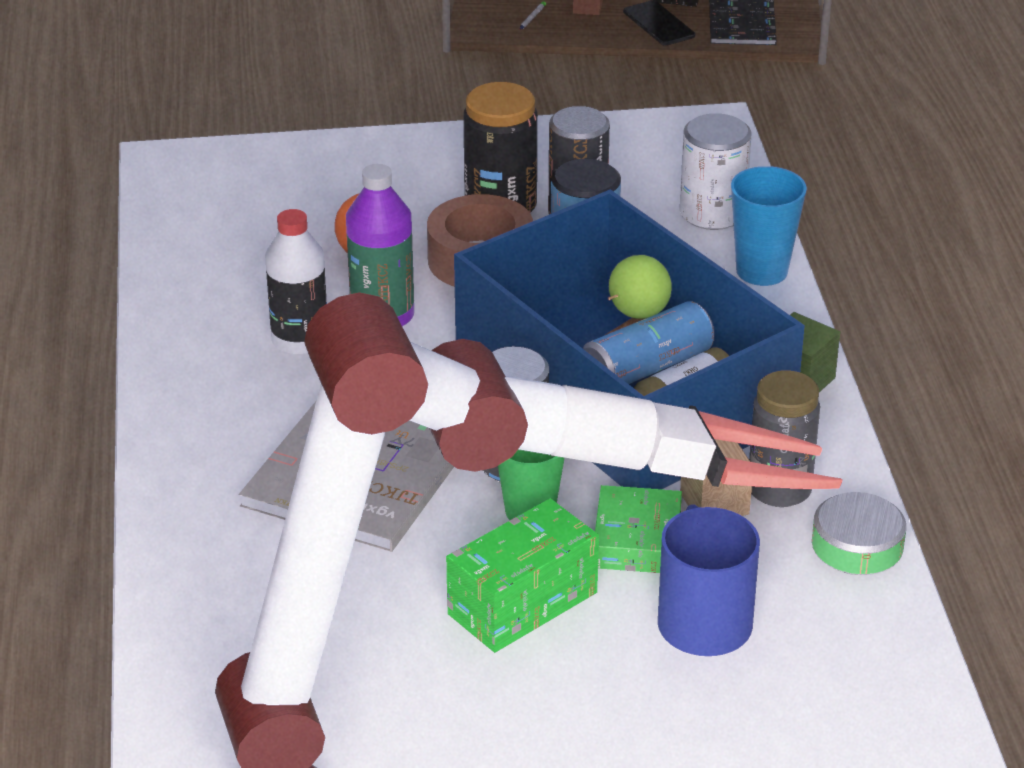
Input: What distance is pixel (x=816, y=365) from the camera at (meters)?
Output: 2.4 m
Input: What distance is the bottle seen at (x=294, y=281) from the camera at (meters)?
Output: 2.4 m
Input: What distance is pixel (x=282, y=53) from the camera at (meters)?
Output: 4.3 m
